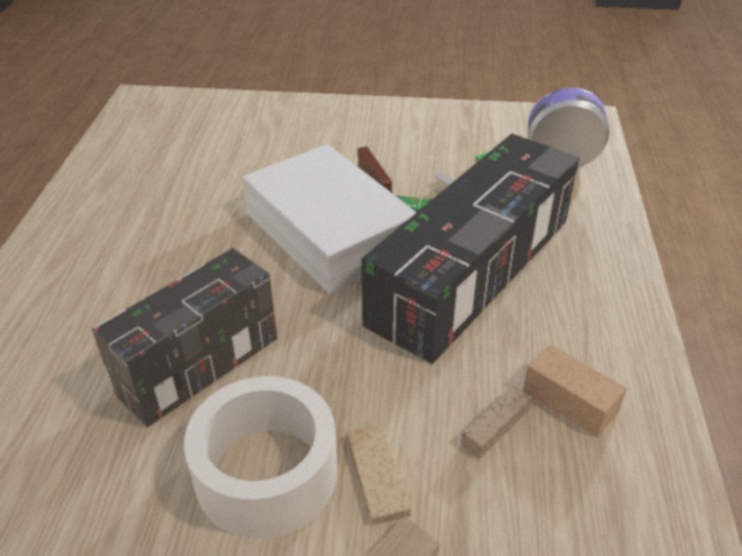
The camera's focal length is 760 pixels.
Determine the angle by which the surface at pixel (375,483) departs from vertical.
90°

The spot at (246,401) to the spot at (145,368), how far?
7.6 centimetres

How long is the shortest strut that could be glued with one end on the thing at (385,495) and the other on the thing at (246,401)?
1.2 centimetres

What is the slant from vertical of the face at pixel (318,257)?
0°

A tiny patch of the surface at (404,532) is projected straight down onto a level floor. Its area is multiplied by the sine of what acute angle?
90°

